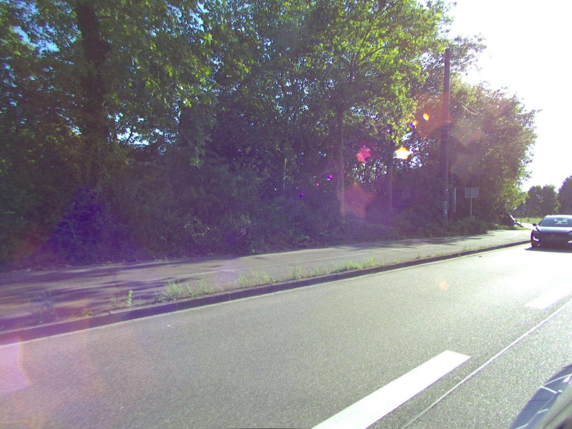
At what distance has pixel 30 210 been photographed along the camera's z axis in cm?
784

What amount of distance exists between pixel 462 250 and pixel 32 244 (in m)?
13.4

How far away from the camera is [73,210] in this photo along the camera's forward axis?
26.8ft

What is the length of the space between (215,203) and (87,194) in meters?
3.75

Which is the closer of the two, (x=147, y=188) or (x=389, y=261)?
(x=389, y=261)

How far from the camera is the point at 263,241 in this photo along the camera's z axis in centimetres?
1126

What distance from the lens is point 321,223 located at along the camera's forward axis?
14.6 metres

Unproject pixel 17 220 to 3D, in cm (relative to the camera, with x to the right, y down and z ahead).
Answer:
(-579, 13, 737)

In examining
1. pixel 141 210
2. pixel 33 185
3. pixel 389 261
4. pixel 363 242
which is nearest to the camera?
pixel 33 185

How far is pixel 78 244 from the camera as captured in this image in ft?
26.8

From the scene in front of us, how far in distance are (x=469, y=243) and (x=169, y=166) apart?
41.1 ft

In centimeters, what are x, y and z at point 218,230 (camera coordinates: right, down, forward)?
(-203, 47, 1046)

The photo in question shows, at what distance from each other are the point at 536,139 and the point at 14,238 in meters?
40.4

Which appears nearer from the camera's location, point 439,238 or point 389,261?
point 389,261

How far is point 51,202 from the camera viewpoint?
8205 millimetres

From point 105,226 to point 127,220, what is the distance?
0.57 metres

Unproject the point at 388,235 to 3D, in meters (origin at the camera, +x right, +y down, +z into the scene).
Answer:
(4.80, 0.94, 17.05)

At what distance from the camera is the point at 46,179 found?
29.1 ft

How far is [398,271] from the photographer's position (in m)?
9.23

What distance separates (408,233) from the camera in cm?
1851

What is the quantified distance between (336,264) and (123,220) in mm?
5924

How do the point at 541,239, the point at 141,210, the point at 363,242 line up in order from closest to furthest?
the point at 141,210 → the point at 363,242 → the point at 541,239

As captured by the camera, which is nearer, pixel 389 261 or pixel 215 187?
pixel 389 261
